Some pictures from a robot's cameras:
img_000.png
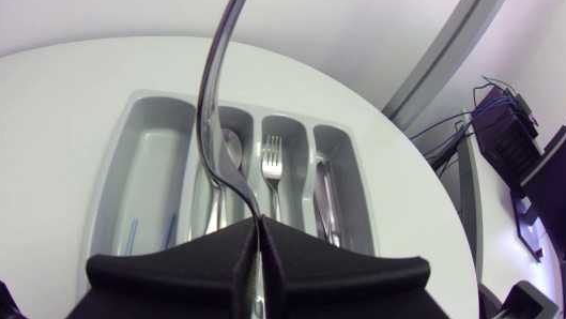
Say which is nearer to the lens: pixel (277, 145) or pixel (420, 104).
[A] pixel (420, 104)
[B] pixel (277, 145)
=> [B]
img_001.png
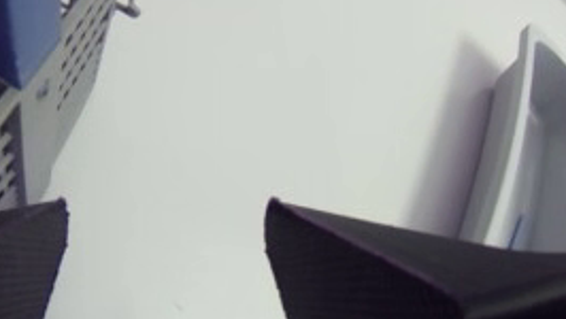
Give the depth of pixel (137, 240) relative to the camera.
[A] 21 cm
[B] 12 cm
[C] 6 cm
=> [A]
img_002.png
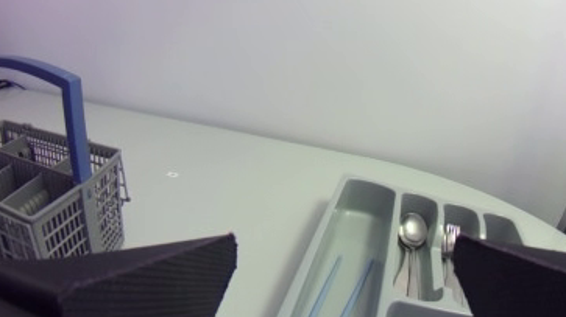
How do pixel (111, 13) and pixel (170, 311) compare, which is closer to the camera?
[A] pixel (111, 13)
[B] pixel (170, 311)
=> [B]
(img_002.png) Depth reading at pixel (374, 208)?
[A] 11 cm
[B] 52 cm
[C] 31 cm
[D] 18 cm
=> [B]
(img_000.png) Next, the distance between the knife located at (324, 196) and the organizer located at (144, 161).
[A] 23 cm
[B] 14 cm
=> [A]
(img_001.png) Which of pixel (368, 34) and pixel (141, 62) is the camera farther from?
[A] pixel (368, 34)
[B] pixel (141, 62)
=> [A]
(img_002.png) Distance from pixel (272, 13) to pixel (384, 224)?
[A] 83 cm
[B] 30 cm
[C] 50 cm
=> [C]
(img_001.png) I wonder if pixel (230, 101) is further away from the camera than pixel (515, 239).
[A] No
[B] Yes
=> [A]
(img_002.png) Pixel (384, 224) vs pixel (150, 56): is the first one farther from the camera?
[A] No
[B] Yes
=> [A]
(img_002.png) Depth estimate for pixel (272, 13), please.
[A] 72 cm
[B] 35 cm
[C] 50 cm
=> [A]
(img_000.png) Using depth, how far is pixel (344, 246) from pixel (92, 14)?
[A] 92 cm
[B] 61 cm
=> [B]
